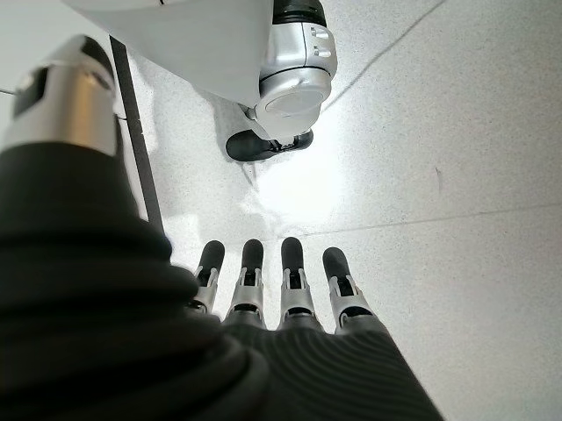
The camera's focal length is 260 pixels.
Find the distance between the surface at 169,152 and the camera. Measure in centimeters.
59.0cm
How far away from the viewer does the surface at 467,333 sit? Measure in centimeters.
64.1cm
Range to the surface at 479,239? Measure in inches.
23.8in
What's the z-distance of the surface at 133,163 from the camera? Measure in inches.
20.9in
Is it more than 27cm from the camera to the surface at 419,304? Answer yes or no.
yes
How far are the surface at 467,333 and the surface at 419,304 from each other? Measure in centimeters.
14.7cm
